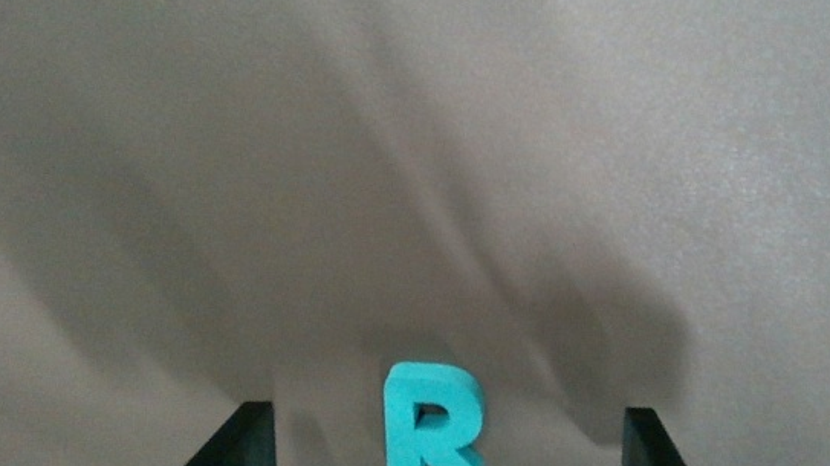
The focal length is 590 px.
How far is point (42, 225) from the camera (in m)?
0.151
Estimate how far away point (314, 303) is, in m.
0.150
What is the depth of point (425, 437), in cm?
14.7
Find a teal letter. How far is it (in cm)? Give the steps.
Pixel: (424, 439)
Opposite edges: (385, 429), (480, 429)
Span in the image = 480 - 385 = 95 px
True span ≈ 2.4 cm
Distance = focal length × true span / span in the image = 590 × 2.4 / 95 = 14.9 cm
